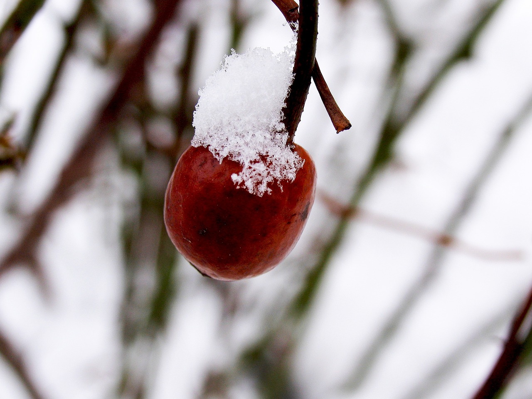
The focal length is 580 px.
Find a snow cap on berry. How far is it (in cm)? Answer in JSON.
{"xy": [249, 117], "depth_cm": 6.1}
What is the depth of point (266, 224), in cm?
6.2
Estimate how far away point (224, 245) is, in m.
0.063
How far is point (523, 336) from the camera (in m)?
0.084
